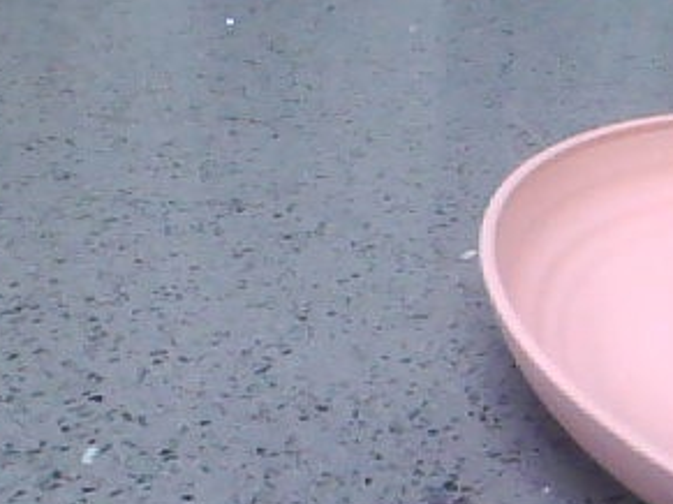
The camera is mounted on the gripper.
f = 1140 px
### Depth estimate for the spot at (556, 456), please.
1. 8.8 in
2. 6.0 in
1

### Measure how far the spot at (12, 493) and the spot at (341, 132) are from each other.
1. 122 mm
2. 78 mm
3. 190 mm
3

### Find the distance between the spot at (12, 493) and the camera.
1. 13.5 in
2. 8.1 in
2

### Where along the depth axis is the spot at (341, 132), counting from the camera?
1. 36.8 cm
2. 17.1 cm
1

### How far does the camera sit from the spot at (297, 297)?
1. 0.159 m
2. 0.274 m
2

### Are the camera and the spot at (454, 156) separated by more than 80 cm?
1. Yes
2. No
2

